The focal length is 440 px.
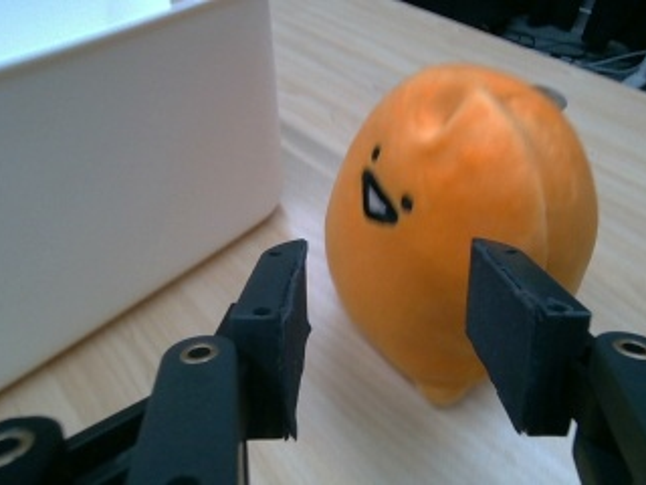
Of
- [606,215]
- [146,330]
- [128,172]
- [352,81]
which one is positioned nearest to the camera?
[128,172]

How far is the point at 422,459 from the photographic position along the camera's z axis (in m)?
0.199

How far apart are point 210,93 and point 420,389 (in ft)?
0.564

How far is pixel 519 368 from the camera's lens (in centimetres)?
7.5

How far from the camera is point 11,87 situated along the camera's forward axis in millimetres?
149

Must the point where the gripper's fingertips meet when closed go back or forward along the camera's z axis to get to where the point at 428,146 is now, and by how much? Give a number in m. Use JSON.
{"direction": "forward", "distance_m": 0.041}

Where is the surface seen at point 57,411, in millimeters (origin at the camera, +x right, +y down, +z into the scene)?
(-129, 82, 221)

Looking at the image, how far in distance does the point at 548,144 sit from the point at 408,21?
0.440 meters

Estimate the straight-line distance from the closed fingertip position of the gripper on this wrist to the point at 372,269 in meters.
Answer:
0.070

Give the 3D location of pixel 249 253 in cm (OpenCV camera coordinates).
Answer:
(-4.7, 0.7, 28.4)

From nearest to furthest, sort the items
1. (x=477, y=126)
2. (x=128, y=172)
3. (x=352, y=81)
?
(x=477, y=126) → (x=128, y=172) → (x=352, y=81)

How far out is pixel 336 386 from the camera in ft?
0.734

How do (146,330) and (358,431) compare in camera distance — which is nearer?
(358,431)

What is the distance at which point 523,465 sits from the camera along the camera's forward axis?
0.642ft

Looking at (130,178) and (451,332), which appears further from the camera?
(130,178)

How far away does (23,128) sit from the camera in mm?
158

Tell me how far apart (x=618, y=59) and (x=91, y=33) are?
2.112 meters

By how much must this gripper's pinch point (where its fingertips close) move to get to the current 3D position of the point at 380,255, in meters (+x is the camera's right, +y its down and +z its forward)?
(0.007, -0.001, 0.064)

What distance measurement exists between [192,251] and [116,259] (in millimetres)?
46

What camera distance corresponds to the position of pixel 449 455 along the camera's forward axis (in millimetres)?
200

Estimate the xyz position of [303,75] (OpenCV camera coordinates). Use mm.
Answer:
(-18, -165, 436)

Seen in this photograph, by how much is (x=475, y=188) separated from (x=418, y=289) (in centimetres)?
4.6

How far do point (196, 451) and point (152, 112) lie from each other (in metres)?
0.169

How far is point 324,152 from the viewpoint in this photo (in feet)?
1.160

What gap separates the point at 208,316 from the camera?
254mm

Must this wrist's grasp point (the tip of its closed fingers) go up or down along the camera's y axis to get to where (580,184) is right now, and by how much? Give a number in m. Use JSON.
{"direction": "up", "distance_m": 0.028}

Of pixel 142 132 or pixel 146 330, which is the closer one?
pixel 142 132
